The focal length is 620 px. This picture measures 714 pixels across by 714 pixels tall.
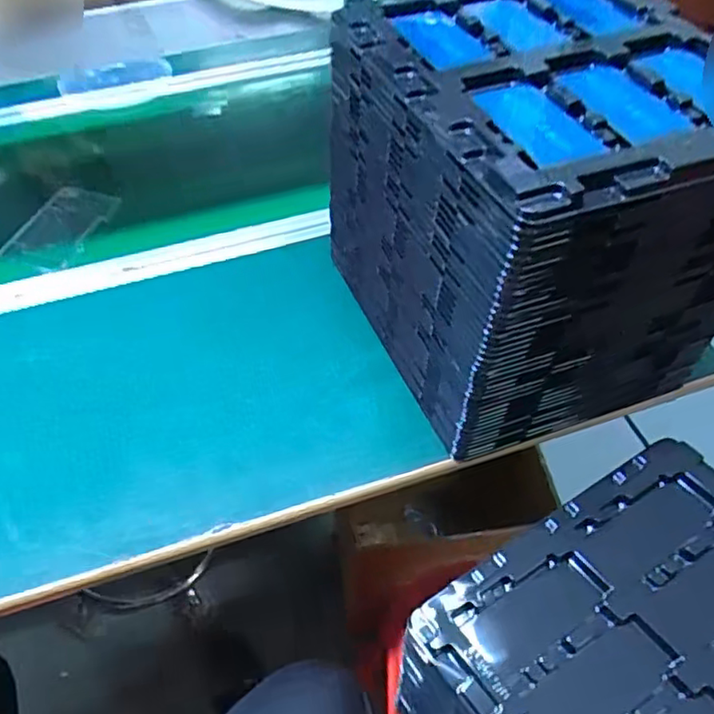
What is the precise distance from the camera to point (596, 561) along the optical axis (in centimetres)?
45.8

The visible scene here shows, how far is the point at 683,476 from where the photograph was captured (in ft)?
1.632

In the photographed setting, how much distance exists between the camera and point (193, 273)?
2.102 feet

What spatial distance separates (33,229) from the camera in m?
0.667

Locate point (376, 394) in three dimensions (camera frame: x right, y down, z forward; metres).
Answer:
(0.016, 0.037, 0.553)

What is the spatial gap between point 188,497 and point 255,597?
70.5 centimetres

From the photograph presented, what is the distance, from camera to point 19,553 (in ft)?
1.400

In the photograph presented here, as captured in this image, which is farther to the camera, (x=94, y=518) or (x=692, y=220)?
(x=94, y=518)

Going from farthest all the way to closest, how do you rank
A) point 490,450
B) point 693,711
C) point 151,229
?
point 151,229
point 490,450
point 693,711

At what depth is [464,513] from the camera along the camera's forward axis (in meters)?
1.201

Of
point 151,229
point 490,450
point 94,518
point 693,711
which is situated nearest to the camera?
point 693,711

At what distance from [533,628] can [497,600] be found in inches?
1.18

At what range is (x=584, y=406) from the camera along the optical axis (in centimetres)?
50.5

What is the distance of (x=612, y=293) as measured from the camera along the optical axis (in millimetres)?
410

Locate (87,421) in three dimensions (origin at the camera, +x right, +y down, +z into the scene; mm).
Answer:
(-231, 57, 512)

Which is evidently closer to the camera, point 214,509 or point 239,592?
point 214,509

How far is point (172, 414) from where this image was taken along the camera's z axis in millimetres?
521

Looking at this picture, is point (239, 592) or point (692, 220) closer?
point (692, 220)

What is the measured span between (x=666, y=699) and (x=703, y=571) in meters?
0.103

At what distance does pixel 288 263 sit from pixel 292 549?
610 mm

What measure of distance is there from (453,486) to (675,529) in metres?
0.747

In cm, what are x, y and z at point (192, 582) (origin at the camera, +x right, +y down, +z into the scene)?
(-29.4, 40.2, 103.3)

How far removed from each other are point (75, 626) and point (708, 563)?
3.221 feet
